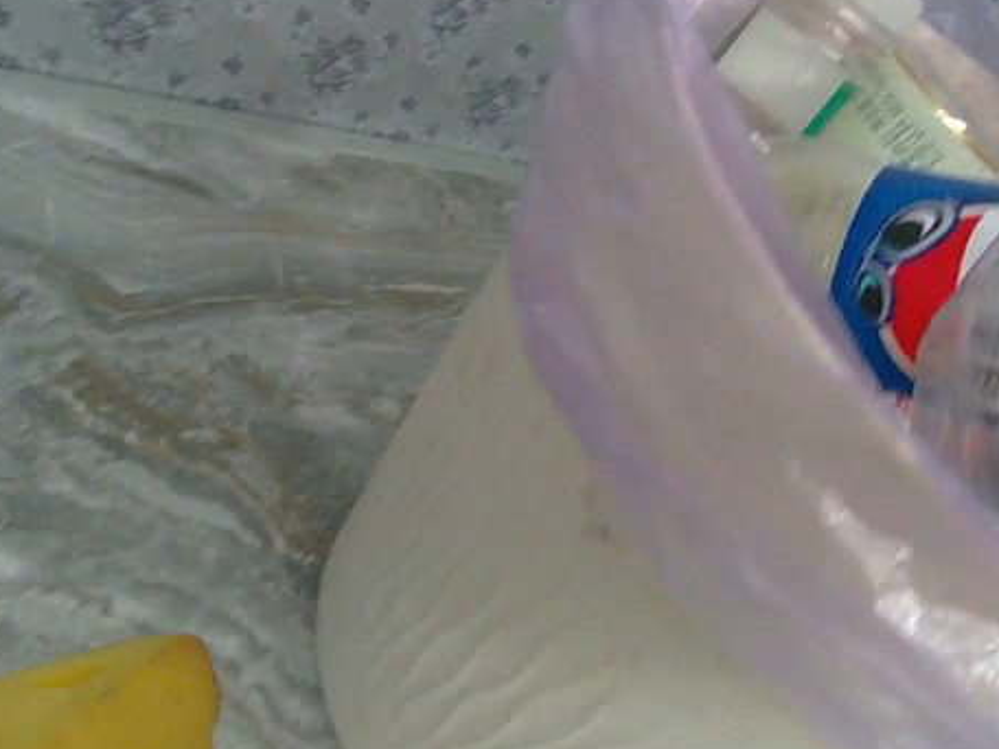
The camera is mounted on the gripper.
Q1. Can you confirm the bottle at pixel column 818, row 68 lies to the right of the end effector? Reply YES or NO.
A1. YES

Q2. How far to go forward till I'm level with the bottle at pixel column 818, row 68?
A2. Still 21 centimetres.

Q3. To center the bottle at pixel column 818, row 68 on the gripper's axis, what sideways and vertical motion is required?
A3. Move 6 centimetres right and 4 centimetres up.

